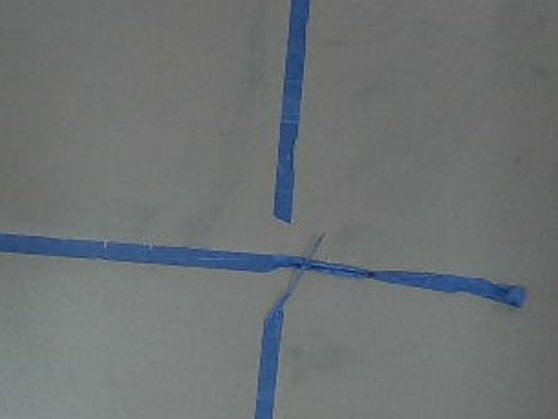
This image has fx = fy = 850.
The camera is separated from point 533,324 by 48 cm.
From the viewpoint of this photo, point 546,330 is 48 cm away.
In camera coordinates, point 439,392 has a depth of 47 cm.
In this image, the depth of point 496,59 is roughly 47 cm.
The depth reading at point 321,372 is 46 cm.
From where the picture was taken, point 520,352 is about 48 cm away.
